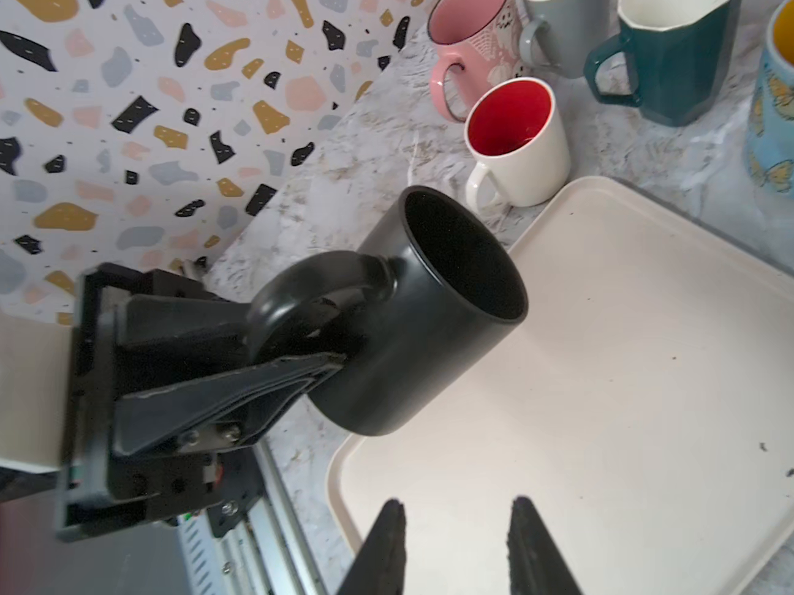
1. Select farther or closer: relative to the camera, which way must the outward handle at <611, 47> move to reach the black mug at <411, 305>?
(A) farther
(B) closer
(B) closer
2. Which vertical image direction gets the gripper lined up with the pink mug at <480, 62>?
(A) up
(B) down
(A) up
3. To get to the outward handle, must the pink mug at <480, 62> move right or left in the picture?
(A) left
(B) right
(B) right
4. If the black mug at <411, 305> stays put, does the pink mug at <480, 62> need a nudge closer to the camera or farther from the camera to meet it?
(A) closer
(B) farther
(A) closer
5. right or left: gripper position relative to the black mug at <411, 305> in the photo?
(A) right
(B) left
(A) right
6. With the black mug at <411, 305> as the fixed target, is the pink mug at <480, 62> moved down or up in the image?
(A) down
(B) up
(A) down
